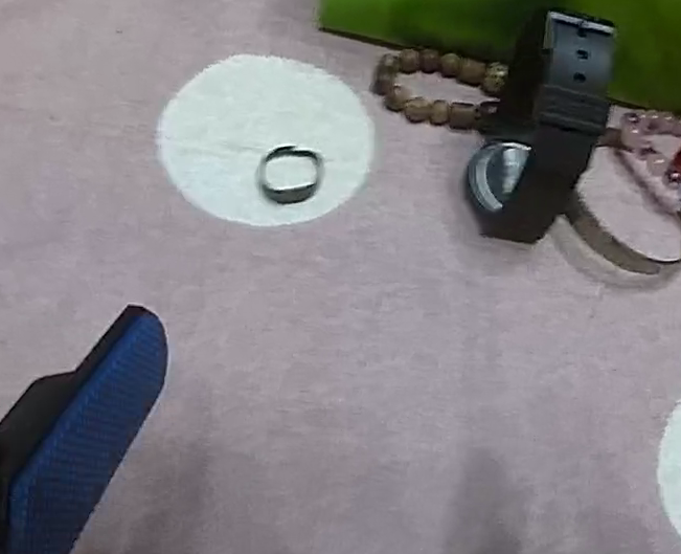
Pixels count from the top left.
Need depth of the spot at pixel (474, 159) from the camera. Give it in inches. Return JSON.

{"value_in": 8.2}

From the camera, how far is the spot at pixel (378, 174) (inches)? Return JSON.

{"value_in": 8.2}

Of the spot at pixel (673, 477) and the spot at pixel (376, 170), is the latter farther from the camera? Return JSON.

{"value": true}

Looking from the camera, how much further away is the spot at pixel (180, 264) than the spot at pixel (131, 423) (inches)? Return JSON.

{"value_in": 3.3}

